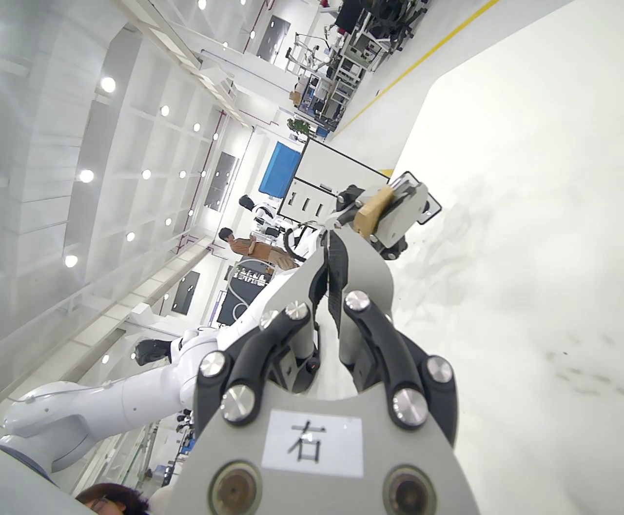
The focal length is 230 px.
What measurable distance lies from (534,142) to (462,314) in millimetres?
213

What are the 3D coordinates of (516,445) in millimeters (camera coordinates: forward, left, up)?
(166, -153, -157)

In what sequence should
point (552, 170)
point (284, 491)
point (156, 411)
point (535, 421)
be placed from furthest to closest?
point (156, 411) > point (552, 170) > point (535, 421) > point (284, 491)

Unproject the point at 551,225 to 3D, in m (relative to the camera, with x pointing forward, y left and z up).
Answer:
(0.211, -0.217, 0.018)

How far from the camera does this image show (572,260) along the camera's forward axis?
0.610 feet

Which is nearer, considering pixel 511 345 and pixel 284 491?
pixel 284 491

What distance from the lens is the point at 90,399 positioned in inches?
15.71

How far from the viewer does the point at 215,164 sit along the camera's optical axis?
664.0 centimetres

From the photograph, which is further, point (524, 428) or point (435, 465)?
point (524, 428)

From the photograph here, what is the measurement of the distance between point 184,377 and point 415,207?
519 mm

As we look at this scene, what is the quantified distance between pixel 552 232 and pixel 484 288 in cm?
8.2

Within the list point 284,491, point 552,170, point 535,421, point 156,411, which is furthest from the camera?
point 156,411

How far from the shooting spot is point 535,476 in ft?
0.478

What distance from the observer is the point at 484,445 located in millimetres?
188

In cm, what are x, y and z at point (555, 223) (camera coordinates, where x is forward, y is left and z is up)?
(20.9, -21.9, 1.9)

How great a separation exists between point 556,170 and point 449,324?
194 millimetres

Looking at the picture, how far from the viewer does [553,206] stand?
216 mm

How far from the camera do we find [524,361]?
0.189 meters

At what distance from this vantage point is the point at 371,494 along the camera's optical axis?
4.4cm

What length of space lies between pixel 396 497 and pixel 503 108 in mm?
441

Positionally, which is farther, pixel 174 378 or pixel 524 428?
pixel 174 378

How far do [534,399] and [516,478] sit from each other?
0.196ft

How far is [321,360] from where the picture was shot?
0.581m
